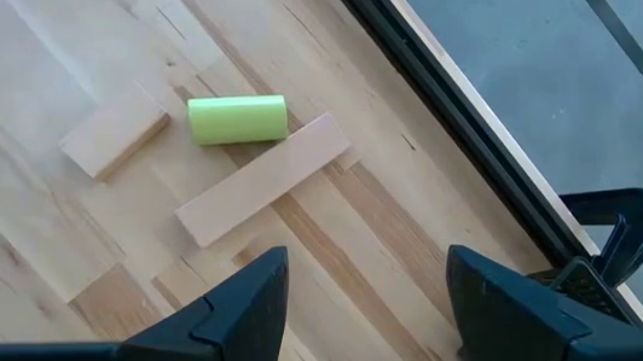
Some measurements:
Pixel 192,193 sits 0.265 metres from the camera.
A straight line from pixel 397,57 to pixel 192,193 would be 0.181 metres long.
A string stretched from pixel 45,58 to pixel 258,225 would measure 0.173 metres.
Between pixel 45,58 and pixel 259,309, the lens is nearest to pixel 259,309.
